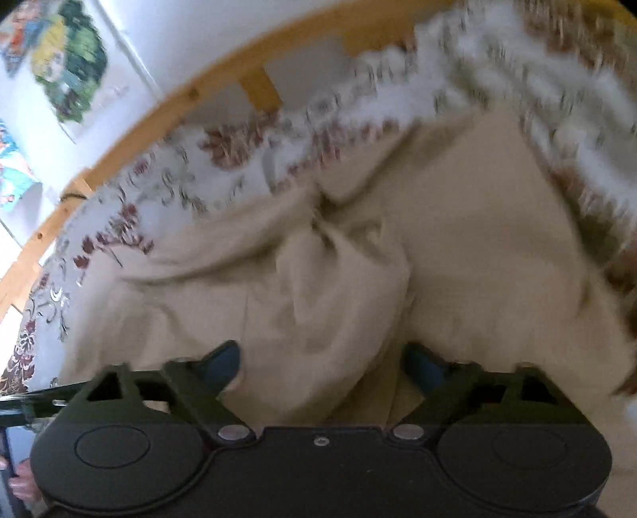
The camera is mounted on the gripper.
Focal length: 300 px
The 3D distance between the surface at [532, 274] and the surface at [387, 108] comes to 241mm.
Between the surface at [325, 97] and the surface at [532, 274], the one more in the foreground is the surface at [532, 274].
The depth at the surface at [533, 272] is 135mm.
